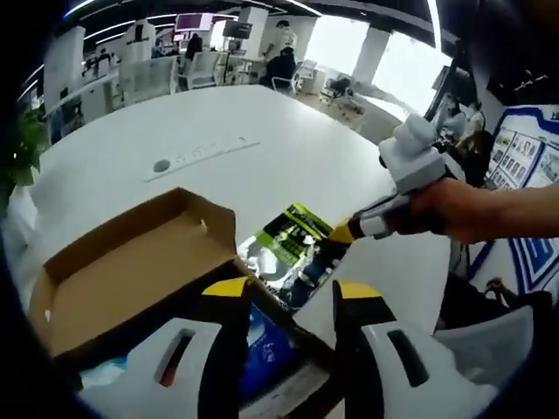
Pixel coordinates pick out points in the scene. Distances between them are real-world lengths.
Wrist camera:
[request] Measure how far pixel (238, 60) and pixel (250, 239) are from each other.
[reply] About 417.0 centimetres, straight-line.
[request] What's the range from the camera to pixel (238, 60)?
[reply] The camera is 295.6 centimetres from pixel (238, 60).
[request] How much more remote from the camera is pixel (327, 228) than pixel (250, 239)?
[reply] It's 4.3 centimetres farther away.
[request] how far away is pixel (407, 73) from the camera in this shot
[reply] 289.8 centimetres from the camera.
